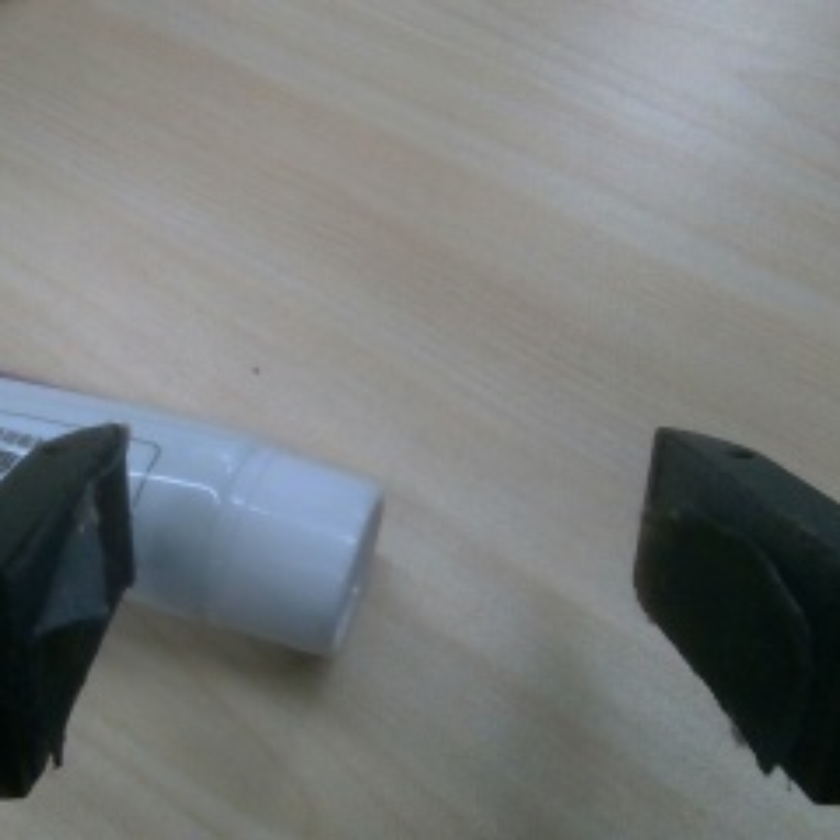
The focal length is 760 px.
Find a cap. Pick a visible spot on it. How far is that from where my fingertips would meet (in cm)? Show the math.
Where the fingertips would meet: at (373, 464), depth ~ 11.2 cm
Cap: at (302, 512), depth ~ 10.9 cm
Ahead = object depth - fingertip depth = 10.9 - 11.2 = -0.3 cm
Right of the fingertips ~ -1.0 cm
Down from the fingertips ~ 0.7 cm
Distance = sqrt(ahead**2 + right**2 + down**2) = sqrt((-0.3)**2 + (-1.0)**2 + 0.7**2) = 1.3 cm
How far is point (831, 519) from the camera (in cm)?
7.1
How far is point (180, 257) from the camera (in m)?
0.167
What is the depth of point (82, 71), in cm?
19.7
